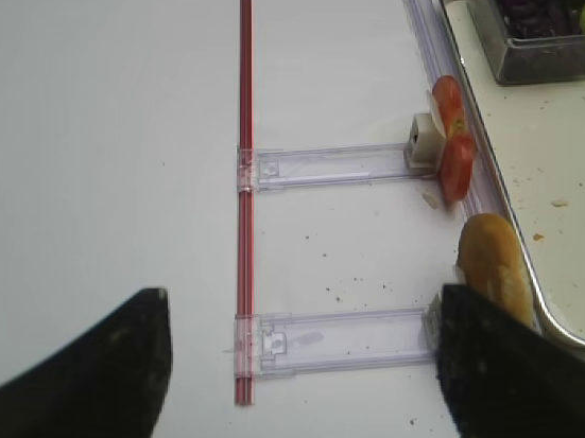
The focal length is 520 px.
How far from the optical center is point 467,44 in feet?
1.54

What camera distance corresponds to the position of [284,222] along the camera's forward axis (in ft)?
1.25

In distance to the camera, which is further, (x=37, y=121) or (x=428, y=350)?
(x=37, y=121)

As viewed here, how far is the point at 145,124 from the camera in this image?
438 millimetres

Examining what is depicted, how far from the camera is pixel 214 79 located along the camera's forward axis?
18.24 inches

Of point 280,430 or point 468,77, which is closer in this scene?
point 280,430

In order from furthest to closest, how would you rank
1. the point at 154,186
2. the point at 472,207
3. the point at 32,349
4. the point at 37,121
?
the point at 37,121
the point at 154,186
the point at 472,207
the point at 32,349

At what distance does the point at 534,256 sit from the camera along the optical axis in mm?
356

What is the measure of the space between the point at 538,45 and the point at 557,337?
0.743 ft

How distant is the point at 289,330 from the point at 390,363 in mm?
66

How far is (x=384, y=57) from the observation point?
46.6 centimetres

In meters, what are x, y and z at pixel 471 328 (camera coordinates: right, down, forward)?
(0.034, 0.021, 0.100)

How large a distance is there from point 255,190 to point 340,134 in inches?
3.40

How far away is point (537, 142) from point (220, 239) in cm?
25.8

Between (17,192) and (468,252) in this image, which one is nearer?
(468,252)

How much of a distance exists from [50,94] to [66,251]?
0.17 meters

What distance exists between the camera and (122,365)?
94mm

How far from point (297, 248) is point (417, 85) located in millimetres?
189

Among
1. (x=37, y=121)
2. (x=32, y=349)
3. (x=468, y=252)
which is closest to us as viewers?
(x=468, y=252)

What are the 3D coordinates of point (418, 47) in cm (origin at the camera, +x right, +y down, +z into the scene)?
(11.6, -15.8, 47.2)

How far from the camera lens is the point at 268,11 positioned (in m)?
0.51

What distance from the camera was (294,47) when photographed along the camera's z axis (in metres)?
0.48

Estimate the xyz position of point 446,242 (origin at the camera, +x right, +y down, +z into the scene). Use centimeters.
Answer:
(10.9, 1.6, 36.6)
